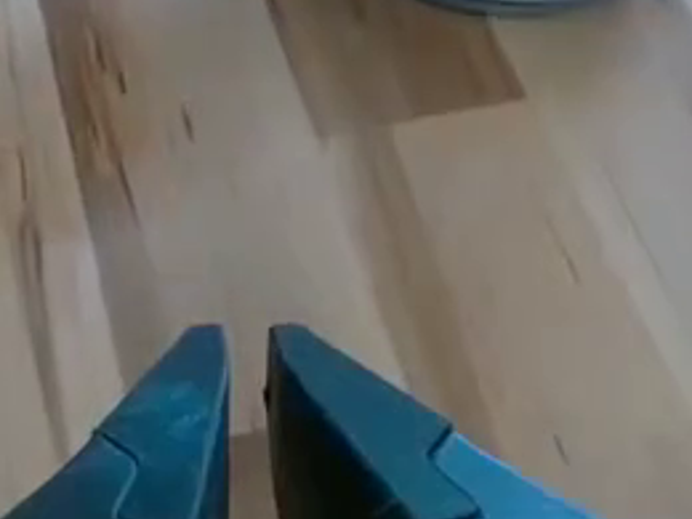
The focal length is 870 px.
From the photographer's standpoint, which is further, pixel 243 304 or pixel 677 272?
pixel 677 272

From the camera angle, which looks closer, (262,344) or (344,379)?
(344,379)

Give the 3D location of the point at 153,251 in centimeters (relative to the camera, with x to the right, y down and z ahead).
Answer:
(-3.2, -0.1, 14.2)

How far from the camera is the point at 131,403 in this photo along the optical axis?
0.261ft

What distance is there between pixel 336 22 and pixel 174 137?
0.140 ft

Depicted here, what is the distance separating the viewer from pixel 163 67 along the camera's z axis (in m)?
0.159

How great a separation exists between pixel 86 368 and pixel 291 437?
0.052 meters

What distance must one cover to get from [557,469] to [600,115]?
0.229 feet

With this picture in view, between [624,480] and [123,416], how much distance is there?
0.094 metres

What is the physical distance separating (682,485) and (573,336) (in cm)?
2.7

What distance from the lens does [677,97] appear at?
18.2cm

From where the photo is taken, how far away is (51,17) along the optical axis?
15.8 centimetres

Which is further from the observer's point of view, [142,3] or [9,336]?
[142,3]

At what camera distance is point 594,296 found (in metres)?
0.158

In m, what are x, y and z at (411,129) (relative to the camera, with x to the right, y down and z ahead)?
(0.011, -0.024, 0.165)

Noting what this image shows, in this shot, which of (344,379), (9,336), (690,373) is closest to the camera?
(344,379)

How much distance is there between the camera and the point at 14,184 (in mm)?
141

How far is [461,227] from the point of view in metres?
0.158

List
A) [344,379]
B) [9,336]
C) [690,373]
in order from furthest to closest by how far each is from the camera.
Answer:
[690,373] → [9,336] → [344,379]

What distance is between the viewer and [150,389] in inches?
3.26

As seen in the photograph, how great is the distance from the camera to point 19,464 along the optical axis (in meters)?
0.123

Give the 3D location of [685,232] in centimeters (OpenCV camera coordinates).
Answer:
(5.9, -0.5, 16.8)

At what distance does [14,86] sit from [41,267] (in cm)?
3.7
